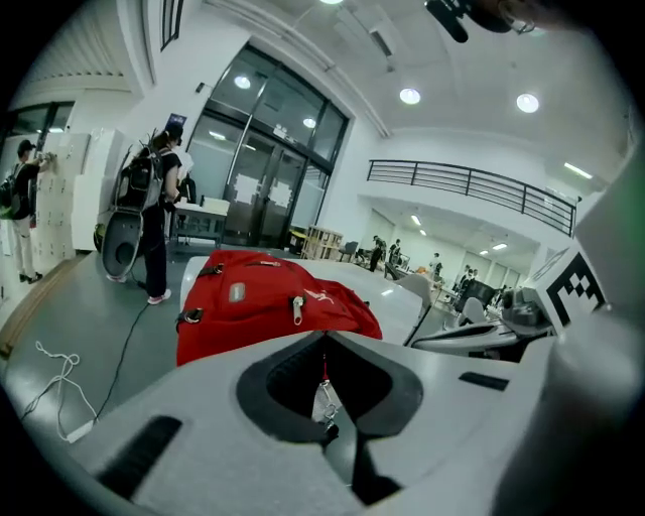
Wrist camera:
Input: What distance separates point [315, 166] from point [216, 186] (feet)? Leave out the unit.
Output: 8.4
Input: Tell me which of point [247, 223] and point [216, 186] sits nearer to the lens.
Output: point [216, 186]
Input: From the camera, how far is point [287, 225] (feet)? Leave out the unit.
Output: 12.5
Input: How much distance lies between point [247, 223] and point [203, 143], point to point (feet)? Leave out the unit.
Output: 6.0
Input: Point [300, 136] is how far from the camera (feet)? Leave out the unit.
Output: 10.4
Input: Measured from the camera, is point [252, 231] farther than point [203, 143]? (yes/no)
Output: yes
